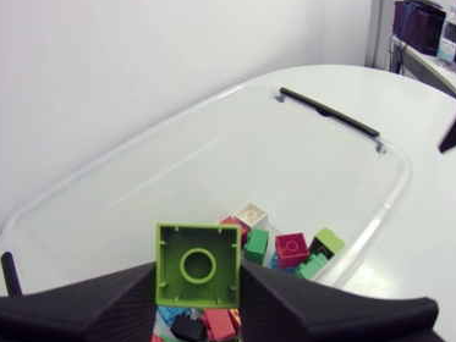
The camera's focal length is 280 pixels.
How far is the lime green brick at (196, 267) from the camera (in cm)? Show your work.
True size ≈ 3.1 cm
Opposite edges: (196, 307), (198, 225)
Apparent size = √((198 - 196)² + (307 - 225)²) = 82 px
Distance = focal length · true size / apparent size = 280 · 3.1 / 82 = 10.6 cm
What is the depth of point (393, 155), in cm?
17.8
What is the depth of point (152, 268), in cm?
9.2
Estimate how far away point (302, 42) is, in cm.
75.3
